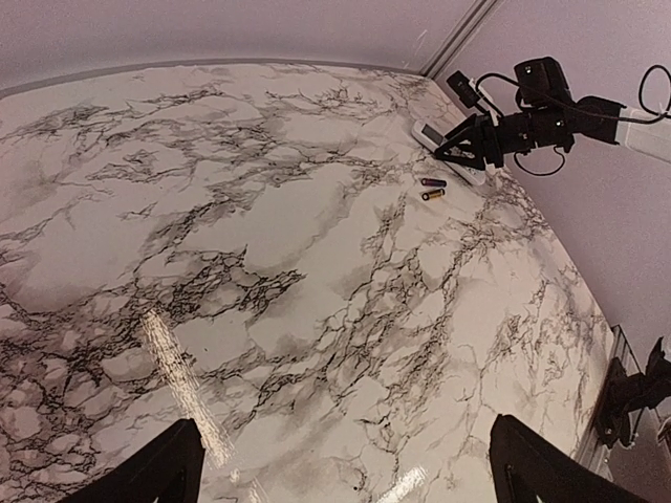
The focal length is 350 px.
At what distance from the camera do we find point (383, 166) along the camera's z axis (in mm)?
452

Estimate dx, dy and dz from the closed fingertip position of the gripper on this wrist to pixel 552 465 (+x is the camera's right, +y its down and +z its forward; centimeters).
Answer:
(4.6, -0.7, -3.3)

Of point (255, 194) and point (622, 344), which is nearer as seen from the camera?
point (255, 194)

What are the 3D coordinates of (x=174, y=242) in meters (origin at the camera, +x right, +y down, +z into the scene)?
(-0.138, -0.013, 0.269)

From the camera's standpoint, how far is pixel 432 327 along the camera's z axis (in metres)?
0.352

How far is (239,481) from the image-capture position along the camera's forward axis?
0.203m

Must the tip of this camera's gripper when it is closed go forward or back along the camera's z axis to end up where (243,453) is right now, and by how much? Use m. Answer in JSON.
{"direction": "forward", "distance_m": 0.122}

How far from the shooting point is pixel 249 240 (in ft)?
0.997

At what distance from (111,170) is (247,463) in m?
0.272

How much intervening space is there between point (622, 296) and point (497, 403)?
49.6cm

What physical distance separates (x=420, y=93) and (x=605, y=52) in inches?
15.62

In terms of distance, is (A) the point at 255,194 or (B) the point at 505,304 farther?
(B) the point at 505,304

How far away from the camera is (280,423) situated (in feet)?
0.782

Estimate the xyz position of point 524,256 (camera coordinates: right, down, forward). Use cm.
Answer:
(29.4, -0.4, 51.8)

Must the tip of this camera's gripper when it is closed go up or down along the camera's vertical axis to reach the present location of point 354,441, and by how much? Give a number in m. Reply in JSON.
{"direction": "down", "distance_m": 0.092}

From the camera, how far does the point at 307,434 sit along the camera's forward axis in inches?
9.57

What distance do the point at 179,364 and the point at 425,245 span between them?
0.968 ft

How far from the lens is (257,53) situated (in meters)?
0.479

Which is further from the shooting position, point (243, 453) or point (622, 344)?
point (622, 344)

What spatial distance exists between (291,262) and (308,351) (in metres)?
0.082

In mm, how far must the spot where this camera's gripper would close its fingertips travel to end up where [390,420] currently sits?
208

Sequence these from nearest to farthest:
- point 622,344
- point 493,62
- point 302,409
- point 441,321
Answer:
point 302,409 → point 441,321 → point 622,344 → point 493,62

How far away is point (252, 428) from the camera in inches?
8.96

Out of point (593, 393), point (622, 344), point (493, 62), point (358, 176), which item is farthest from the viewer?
point (493, 62)

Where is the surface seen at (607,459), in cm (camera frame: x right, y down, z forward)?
(41.6, 31.5, 38.4)

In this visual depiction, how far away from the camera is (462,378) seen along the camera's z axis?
33.6cm

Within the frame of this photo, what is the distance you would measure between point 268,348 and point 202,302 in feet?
0.205
